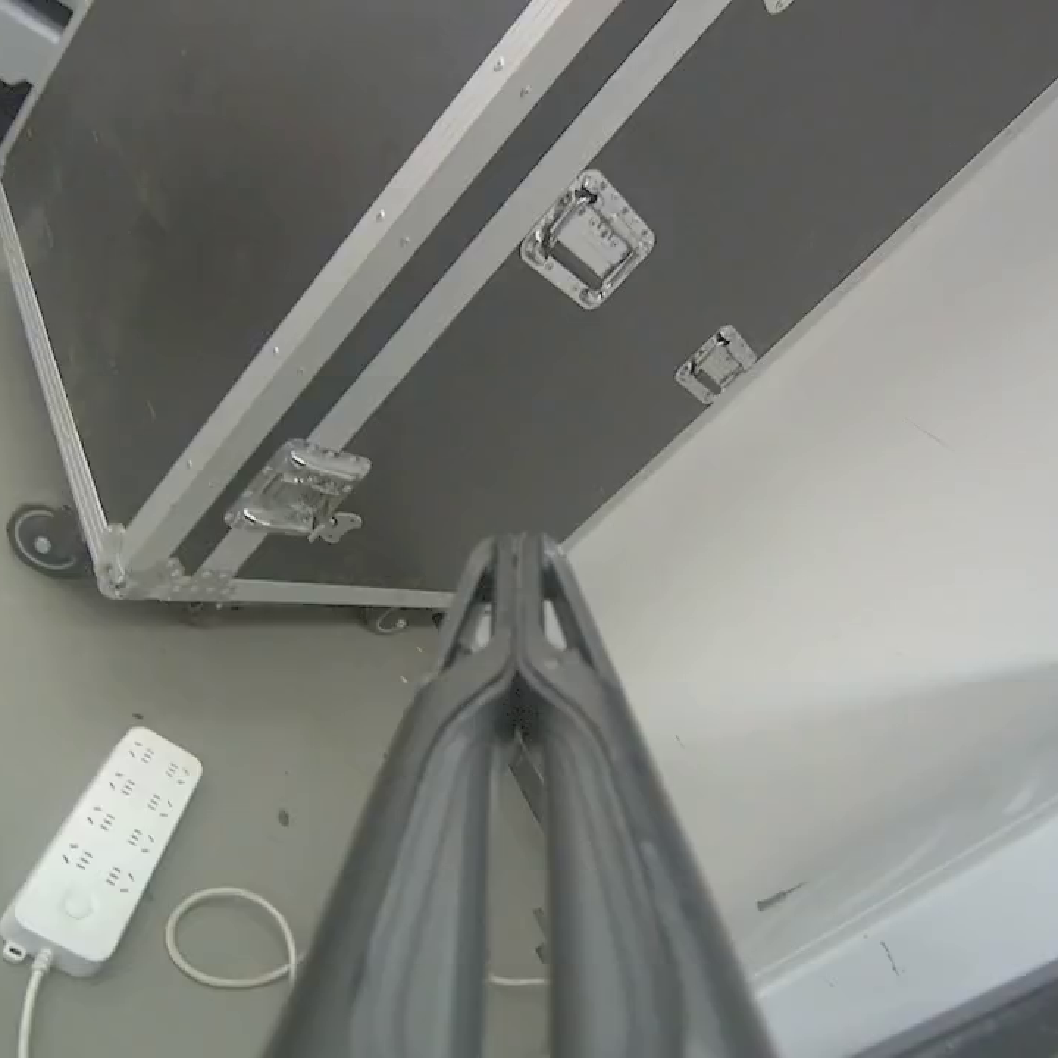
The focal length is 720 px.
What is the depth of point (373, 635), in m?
1.317
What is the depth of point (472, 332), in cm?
82.7
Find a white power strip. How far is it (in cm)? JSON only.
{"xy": [103, 851], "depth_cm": 70.3}
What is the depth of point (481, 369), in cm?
87.2
